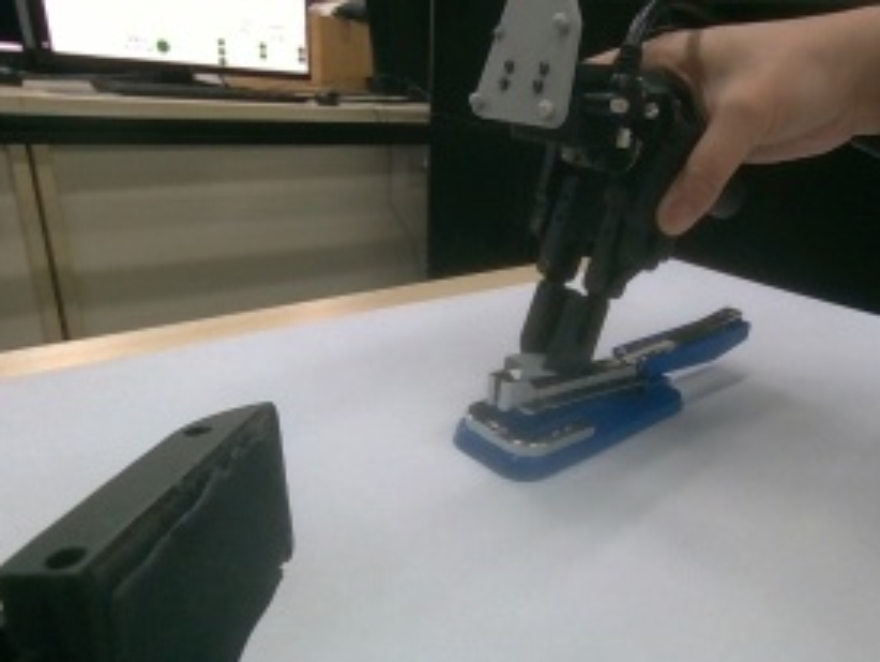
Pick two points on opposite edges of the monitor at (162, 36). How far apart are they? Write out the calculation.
True span ≈ 48.4 cm
Edge pixels: (27, 36), (303, 36)
Span in the image = 303 - 27 = 276 px
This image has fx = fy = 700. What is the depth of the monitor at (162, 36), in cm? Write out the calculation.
Distance from the camera = focal length * true span / span in the image = 700 * 48.4 / 276 = 122.8 cm
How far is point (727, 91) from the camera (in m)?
0.294
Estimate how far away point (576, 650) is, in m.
0.230
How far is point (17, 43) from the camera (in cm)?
120.7
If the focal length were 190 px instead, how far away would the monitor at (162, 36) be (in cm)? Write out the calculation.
Distance from the camera = focal length * true span / span in the image = 190 * 48.4 / 276 = 33.3 cm
